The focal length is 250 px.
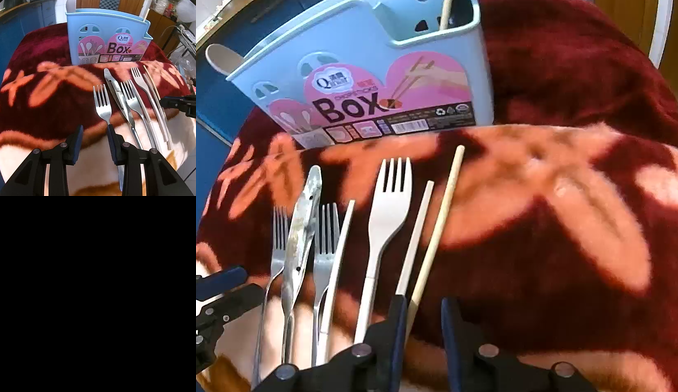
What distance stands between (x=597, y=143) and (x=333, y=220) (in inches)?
7.25

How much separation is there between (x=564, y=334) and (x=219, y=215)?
0.364 m

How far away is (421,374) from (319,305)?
0.252 ft

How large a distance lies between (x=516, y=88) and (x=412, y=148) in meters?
0.107

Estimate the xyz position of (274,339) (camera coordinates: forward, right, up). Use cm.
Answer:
(13.5, -12.0, -10.0)

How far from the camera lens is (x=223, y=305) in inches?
4.52

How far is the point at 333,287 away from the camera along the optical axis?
0.446 ft

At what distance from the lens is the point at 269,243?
0.575ft

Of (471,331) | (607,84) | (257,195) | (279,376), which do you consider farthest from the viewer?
(257,195)

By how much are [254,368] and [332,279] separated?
0.383 ft

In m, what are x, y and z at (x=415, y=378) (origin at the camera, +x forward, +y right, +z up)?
(0.104, -0.010, -0.092)

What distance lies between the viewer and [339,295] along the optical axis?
0.451 feet

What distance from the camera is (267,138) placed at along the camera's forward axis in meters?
0.284

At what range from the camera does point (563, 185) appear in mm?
133

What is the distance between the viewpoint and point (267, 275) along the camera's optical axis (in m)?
0.162

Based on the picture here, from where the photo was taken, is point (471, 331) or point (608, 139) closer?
point (471, 331)

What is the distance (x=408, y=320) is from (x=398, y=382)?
0.055m

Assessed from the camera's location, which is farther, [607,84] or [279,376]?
[607,84]

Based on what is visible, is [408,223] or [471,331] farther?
[408,223]

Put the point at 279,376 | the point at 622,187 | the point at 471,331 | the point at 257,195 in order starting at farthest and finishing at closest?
the point at 257,195 → the point at 622,187 → the point at 471,331 → the point at 279,376

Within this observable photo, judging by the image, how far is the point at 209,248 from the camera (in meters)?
0.211

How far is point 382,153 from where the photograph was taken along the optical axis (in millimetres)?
182

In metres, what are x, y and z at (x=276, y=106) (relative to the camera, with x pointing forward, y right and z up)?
(0.167, -0.127, 0.080)
